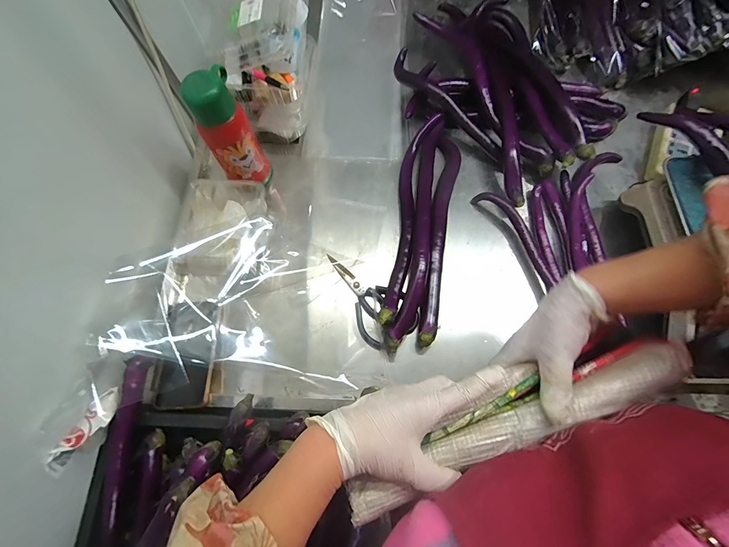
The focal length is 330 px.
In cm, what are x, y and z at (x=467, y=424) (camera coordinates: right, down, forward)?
(9.0, 13.2, 28.7)

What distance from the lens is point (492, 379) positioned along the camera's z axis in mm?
283

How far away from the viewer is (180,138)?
62.4cm

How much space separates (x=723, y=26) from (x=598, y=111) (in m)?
0.224

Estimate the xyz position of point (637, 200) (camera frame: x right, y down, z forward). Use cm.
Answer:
(44.8, -12.0, 53.8)

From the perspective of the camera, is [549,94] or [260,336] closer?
[260,336]

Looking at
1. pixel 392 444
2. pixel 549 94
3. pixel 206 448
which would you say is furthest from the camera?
pixel 549 94

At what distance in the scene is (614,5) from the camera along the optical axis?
65.4 cm

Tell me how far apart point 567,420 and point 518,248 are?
379 mm

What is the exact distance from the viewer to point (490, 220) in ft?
1.981

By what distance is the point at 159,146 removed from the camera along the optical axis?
1.856 ft

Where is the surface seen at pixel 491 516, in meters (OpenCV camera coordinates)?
(0.079, 0.150, 0.202)

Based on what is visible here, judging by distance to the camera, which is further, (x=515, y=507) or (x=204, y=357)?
(x=204, y=357)

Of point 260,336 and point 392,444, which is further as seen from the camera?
point 260,336

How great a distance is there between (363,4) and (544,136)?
50.3 centimetres

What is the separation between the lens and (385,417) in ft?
0.863

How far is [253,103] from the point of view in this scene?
574mm

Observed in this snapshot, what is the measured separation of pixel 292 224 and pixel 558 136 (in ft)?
1.825

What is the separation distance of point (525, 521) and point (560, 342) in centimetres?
14.5

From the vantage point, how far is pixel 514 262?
57.9 cm

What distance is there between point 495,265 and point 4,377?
0.662 meters

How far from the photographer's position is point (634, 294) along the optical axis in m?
0.268

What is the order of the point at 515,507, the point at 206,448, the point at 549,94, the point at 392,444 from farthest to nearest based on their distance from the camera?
the point at 549,94 → the point at 206,448 → the point at 392,444 → the point at 515,507
